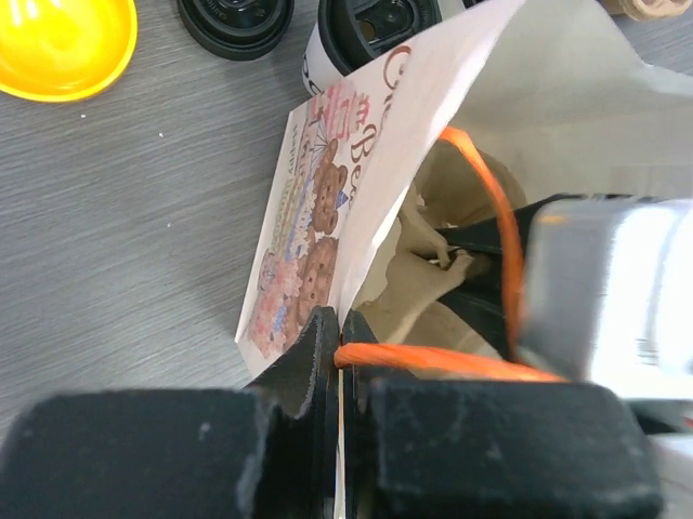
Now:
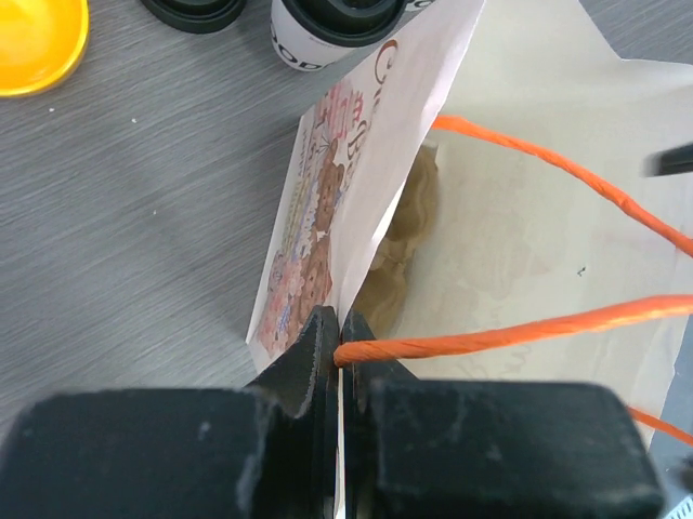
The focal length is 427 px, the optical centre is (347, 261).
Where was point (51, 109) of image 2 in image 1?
[83, 115]
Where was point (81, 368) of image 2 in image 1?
[75, 371]
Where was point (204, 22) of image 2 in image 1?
[240, 51]
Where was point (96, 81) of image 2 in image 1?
[130, 94]
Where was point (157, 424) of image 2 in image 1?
on the gripper
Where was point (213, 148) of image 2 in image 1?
[234, 169]
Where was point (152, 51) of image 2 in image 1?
[187, 71]
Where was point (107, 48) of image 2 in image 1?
[145, 64]
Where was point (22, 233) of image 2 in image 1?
[36, 231]
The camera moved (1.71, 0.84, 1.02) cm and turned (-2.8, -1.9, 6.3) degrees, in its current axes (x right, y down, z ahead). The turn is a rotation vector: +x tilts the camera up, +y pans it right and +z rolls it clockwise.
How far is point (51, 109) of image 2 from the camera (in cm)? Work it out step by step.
Same point in image 1: (83, 115)
Lens distortion: small
With the camera's turn undone = (83, 115) rotated by (2.8, 1.9, -6.3) degrees = (83, 124)
Disparity in x = 83 - 51 = 32 px
Pixels from centre = 83 - 347 = -264 px
Depth = (focal length * move right - pixels from centre * move ahead) / disparity = (427 * 1.71 - (-264) * 1.02) / 32 = (730.17 - (-269.28)) / 32 = 999.45 / 32 = 31.2 cm
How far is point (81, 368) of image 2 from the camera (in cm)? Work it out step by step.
Same point in image 1: (75, 371)
Lens distortion: small
With the camera's turn undone = (75, 371) rotated by (2.8, 1.9, -6.3) degrees = (110, 374)
Disparity in x = 110 - 81 = 29 px
Pixels from centre = 110 - 347 = -237 px
Depth = (focal length * move right - pixels from centre * move ahead) / disparity = (427 * 1.71 - (-237) * 1.02) / 29 = (730.17 - (-241.74)) / 29 = 971.91 / 29 = 33.5 cm
